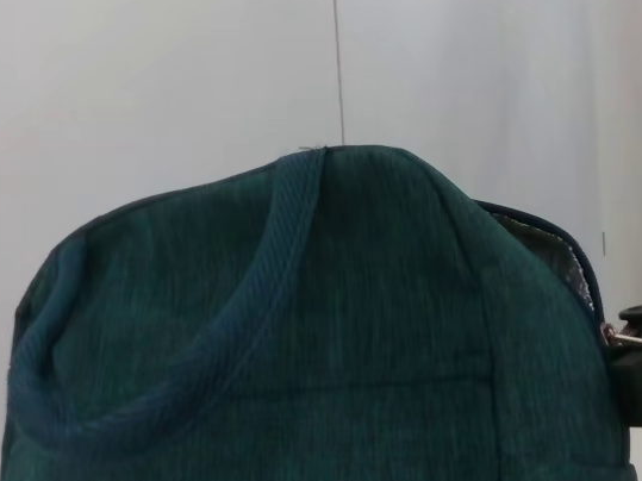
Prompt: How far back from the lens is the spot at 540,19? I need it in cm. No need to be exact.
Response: ~106 cm

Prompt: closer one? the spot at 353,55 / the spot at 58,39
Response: The spot at 58,39

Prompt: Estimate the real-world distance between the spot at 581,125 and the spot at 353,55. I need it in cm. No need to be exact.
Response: ~62 cm

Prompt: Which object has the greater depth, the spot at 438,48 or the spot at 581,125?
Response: The spot at 581,125

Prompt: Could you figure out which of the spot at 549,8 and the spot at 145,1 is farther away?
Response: The spot at 549,8

